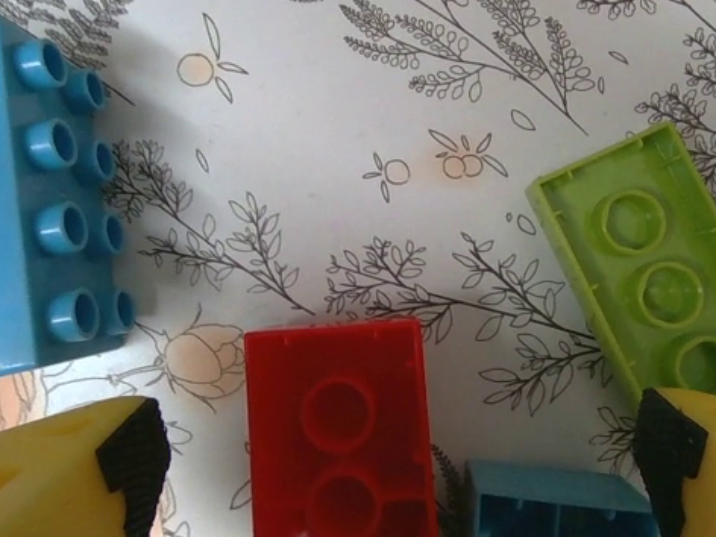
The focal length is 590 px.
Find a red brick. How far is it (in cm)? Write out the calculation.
Pixel: (337, 437)
Edges: (250, 448), (428, 438)
Span in the image = sqrt((428 - 250)**2 + (448 - 438)**2) = 178 px
Physical span ~ 3.1 cm
Distance = focal length * physical span / span in the image = 590 * 3.1 / 178 = 10.3 cm
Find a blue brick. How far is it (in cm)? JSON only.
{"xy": [12, 204], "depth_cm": 10.1}
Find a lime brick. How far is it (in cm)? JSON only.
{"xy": [671, 279], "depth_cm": 11.9}
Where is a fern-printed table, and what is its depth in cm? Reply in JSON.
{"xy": [404, 14], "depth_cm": 13.8}
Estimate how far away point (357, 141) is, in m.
0.134
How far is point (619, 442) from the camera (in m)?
0.124
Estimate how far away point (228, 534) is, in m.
0.122
